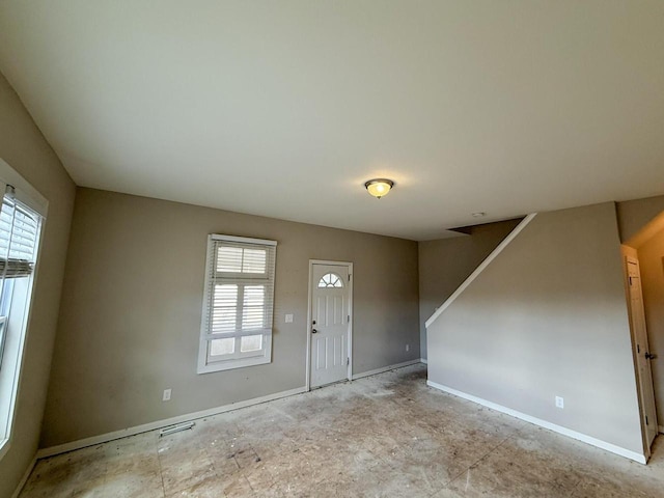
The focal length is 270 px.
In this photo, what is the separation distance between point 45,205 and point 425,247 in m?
6.03

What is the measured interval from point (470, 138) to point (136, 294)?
3715 mm

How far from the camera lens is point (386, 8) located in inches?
39.6

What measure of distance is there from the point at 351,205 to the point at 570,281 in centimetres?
284

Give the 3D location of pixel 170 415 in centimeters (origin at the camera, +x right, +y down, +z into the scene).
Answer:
(-192, 198, 325)

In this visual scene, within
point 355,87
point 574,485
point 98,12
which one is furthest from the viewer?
point 574,485

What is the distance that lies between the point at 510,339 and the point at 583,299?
100 cm

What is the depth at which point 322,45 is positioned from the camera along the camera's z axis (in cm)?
117

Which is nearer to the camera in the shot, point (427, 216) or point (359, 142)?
point (359, 142)

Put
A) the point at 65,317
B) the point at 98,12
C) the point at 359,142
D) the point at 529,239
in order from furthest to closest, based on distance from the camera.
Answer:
the point at 529,239, the point at 65,317, the point at 359,142, the point at 98,12

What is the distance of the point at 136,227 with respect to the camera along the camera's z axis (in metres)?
3.25

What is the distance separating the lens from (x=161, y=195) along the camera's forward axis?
3.28 m

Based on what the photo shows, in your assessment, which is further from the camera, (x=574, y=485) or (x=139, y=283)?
(x=139, y=283)

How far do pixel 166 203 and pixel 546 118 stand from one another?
3845mm

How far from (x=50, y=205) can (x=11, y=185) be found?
84cm

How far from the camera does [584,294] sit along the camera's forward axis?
3.21 meters

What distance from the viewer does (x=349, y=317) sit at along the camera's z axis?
16.3ft

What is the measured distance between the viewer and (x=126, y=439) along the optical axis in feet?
9.69

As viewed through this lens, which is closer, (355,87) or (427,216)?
(355,87)

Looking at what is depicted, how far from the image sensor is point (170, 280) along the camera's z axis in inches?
133

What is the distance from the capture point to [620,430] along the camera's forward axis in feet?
9.29

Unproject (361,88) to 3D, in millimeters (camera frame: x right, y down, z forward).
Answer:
(155, -841, 1432)

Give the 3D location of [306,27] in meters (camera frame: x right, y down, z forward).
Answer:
(-0.10, -0.88, 1.09)
